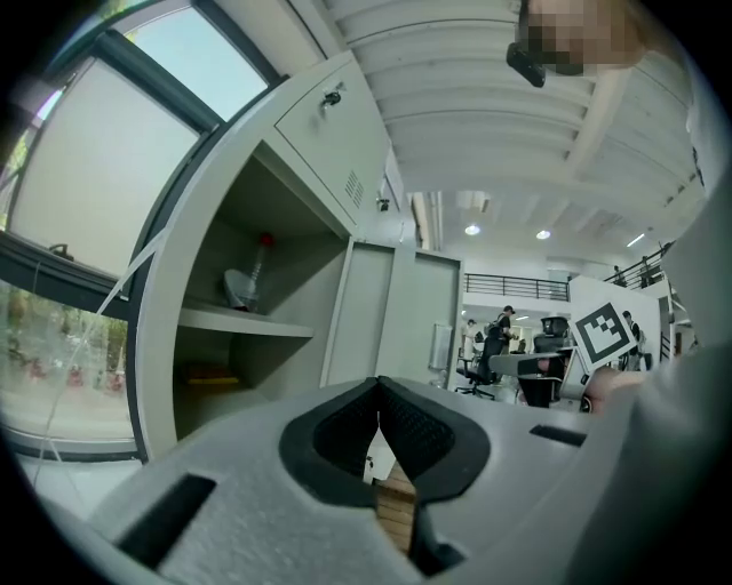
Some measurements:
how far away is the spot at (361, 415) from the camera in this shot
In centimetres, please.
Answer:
8.2 cm.
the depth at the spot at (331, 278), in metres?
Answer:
0.378 m.
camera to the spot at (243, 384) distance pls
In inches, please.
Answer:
15.2 in.
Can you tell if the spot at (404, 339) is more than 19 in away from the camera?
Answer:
No.
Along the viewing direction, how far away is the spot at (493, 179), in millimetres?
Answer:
1262 mm.
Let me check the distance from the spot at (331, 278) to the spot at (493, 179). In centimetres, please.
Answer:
185.3 cm.
